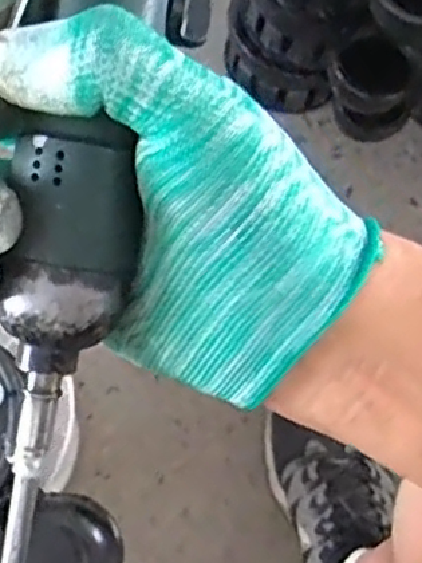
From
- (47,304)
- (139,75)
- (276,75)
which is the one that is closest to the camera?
(139,75)

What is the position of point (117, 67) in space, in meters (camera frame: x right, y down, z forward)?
(-0.024, -0.054, 0.202)

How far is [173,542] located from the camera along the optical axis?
758mm

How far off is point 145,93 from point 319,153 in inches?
28.20

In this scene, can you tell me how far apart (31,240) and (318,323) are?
0.283 feet

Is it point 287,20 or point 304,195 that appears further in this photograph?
point 287,20

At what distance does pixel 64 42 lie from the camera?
20.3cm

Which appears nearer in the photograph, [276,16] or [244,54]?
[276,16]

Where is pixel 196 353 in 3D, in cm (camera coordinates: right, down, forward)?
(-0.5, 2.2, 24.7)

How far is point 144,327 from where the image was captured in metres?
0.251

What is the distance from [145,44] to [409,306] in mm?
110

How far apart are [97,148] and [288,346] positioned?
0.263 ft

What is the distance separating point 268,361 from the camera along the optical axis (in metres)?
0.245

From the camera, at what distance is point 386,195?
86.3 cm

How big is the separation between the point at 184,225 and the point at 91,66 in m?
0.050

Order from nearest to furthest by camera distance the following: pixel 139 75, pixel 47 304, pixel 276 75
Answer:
pixel 139 75 → pixel 47 304 → pixel 276 75

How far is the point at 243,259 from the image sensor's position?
0.226m

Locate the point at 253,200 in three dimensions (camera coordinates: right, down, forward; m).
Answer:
(0.011, -0.022, 0.220)

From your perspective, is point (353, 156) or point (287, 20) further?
point (353, 156)

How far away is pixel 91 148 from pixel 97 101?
0.84 inches

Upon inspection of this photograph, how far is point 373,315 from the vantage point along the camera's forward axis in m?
0.246

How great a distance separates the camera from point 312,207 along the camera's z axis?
0.232 m

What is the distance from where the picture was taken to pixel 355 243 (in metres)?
0.243
